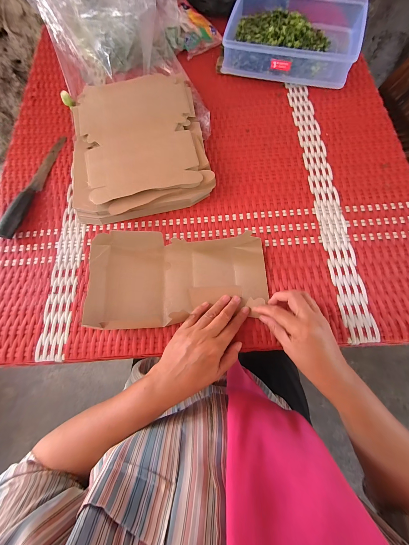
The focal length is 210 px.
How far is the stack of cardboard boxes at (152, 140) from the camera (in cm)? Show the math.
Edge pixels: (144, 75), (144, 216)
Physical size ≈ 28.3 cm
Apparent size = 216 − 75 = 141 px
Depth = focal length × physical size ÷ apparent size = 210 × 28.3 ÷ 141 = 42.1 cm
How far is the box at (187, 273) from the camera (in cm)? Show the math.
Edge pixels: (88, 284), (268, 284)
Physical size ≈ 28.9 cm
Apparent size = 268 − 88 = 180 px
Depth = focal length × physical size ÷ apparent size = 210 × 28.9 ÷ 180 = 33.7 cm
